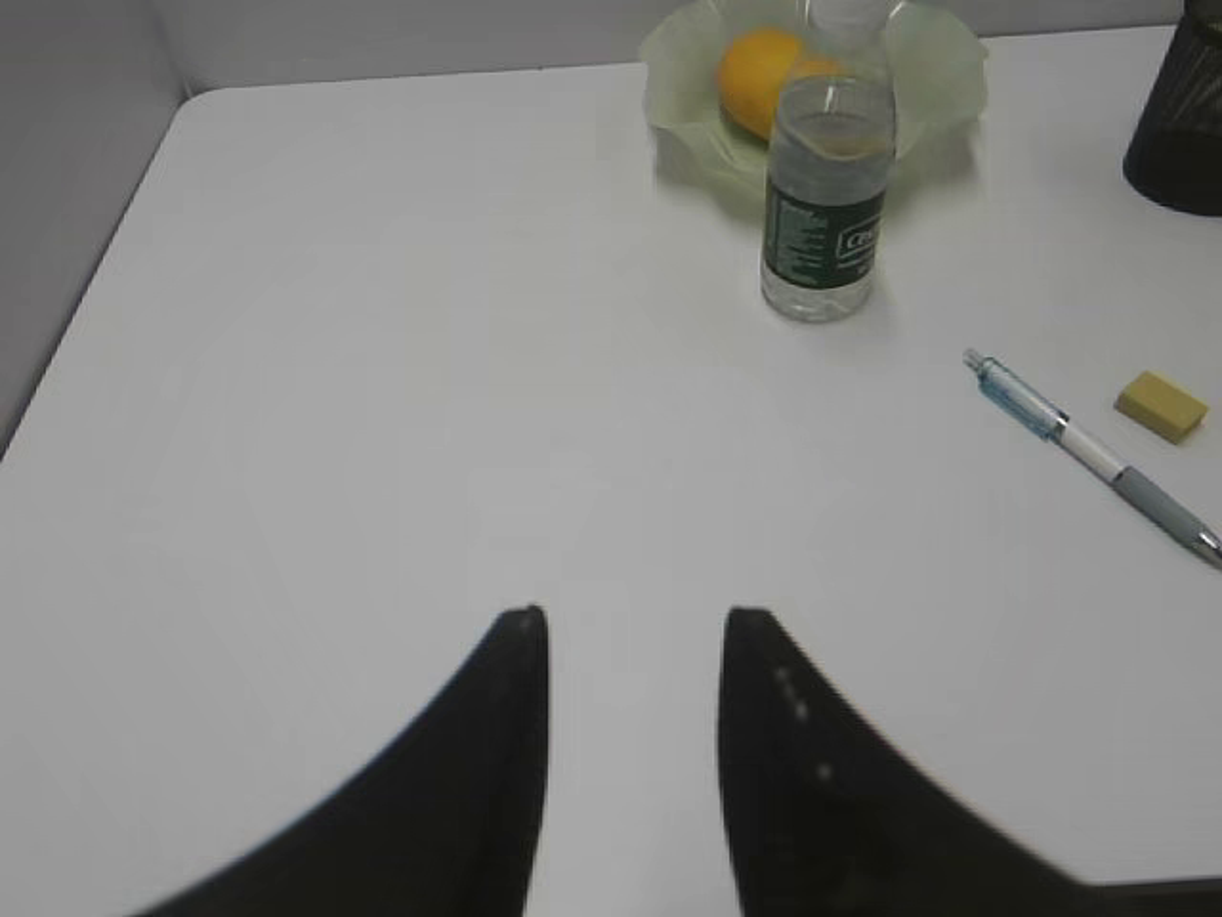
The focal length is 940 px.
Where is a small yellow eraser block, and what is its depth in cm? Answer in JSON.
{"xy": [1165, 409], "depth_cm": 43.7}
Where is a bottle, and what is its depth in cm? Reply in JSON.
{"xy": [833, 128], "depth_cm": 42.4}
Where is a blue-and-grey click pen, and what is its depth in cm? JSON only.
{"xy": [1003, 386], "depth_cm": 45.6}
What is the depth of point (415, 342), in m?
0.509
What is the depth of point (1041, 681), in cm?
36.5
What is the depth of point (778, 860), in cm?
8.6
